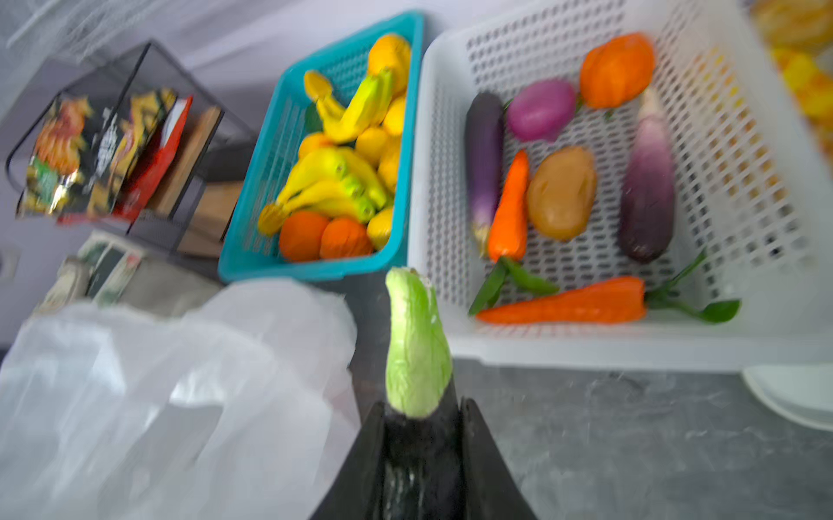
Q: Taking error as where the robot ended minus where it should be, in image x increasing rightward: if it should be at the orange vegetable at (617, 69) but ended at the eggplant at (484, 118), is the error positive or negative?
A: negative
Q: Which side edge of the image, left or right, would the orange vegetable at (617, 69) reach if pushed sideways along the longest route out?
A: left
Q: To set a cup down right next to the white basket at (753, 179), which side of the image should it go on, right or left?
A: right
